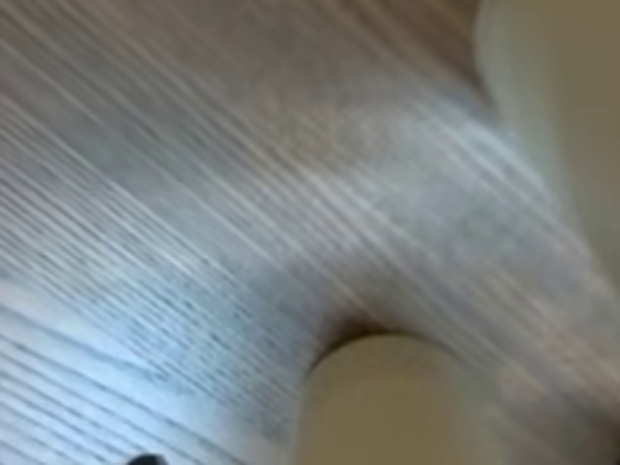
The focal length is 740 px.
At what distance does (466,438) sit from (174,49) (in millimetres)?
145

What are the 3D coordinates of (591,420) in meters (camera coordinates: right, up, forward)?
(0.109, -0.073, 0.275)

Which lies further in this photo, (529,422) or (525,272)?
(529,422)

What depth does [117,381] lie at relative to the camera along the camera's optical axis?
0.27 metres

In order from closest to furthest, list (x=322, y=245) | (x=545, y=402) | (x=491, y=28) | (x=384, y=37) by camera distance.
(x=491, y=28), (x=384, y=37), (x=322, y=245), (x=545, y=402)

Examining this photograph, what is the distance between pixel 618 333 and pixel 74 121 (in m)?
0.20

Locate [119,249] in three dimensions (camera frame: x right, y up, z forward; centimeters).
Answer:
(-6.2, -0.6, 25.5)

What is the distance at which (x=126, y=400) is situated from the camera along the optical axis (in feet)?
0.91

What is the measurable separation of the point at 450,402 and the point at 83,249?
13.0 centimetres

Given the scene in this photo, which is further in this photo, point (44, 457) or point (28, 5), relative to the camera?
point (44, 457)

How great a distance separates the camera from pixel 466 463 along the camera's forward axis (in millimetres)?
198

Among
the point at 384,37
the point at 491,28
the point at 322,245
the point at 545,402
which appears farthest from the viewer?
the point at 545,402

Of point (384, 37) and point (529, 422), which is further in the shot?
point (529, 422)

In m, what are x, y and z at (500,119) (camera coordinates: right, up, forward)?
(0.061, 0.036, 0.232)

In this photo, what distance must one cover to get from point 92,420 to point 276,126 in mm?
130

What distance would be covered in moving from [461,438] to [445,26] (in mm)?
123

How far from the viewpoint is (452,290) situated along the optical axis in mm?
256

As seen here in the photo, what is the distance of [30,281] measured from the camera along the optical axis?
0.853ft

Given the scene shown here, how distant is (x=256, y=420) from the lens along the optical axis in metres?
0.28

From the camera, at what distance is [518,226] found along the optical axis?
0.808ft

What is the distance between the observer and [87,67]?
0.763ft

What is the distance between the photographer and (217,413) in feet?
0.91

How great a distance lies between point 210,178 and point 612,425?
0.18 metres
